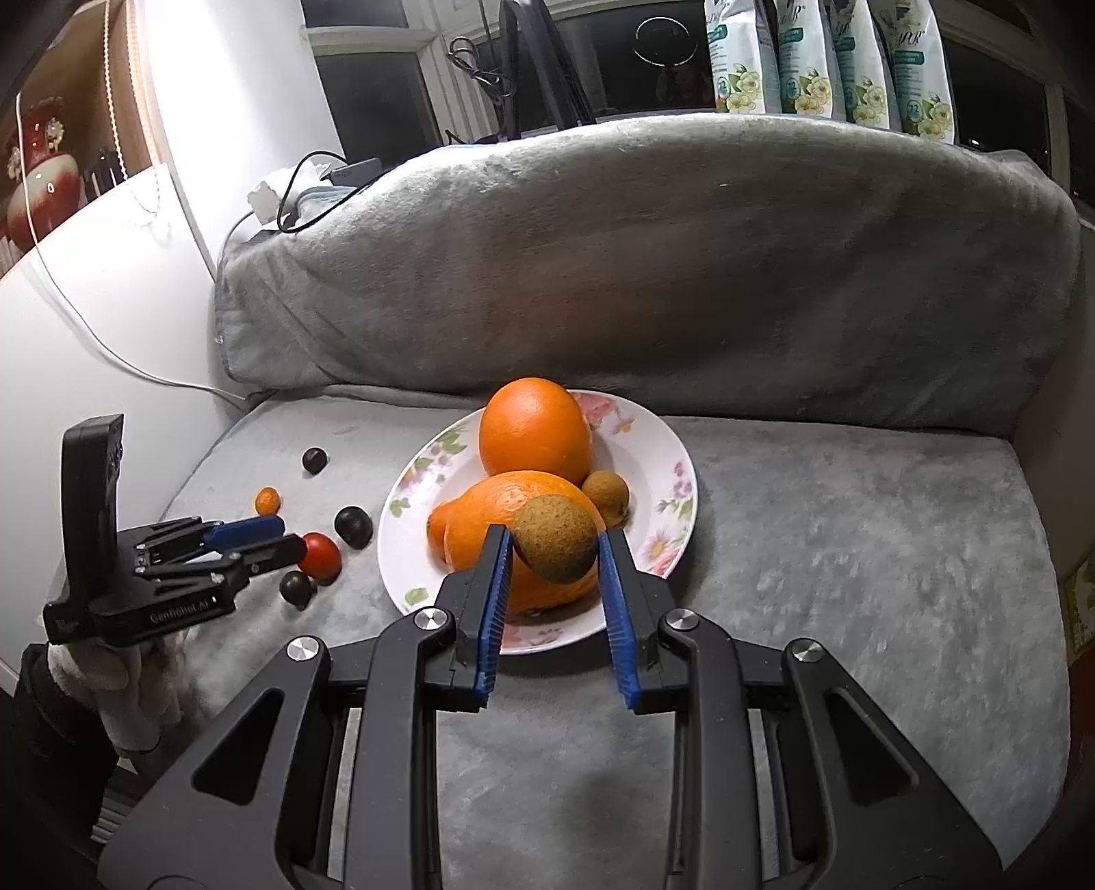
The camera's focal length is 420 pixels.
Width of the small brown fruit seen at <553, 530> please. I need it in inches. My estimate is 1.0in.
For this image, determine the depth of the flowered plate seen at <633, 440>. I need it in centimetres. Around 25.0cm.
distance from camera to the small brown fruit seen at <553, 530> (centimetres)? I'd say 11.5cm.
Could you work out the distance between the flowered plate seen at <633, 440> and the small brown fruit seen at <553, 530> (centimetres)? That's roughly 14.5cm.
